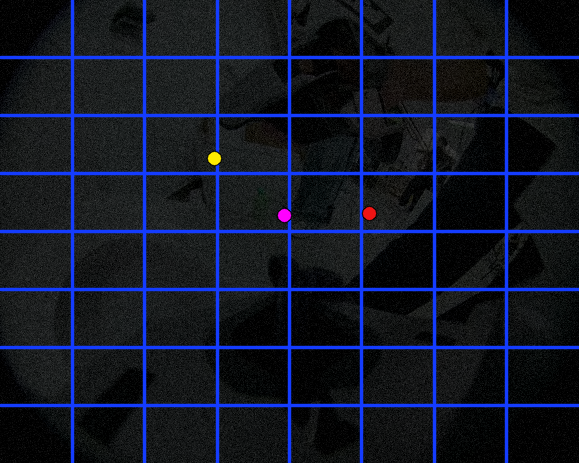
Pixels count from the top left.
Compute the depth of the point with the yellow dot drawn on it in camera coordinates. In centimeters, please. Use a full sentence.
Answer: Measured from the camera, the point with the yellow dot drawn on it is 72.2 cm away.
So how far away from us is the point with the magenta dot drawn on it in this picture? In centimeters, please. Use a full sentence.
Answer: The z-distance from the camera to the point with the magenta dot drawn on it is 107.5 cm.
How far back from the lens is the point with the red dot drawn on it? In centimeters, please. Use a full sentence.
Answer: The estimated depth of the point with the red dot drawn on it from the camera is 163.9 cm.
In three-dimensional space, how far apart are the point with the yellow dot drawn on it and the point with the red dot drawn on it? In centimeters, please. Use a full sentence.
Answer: A straight line from the point with the yellow dot drawn on it to the point with the red dot drawn on it would be 177.0 cm long.
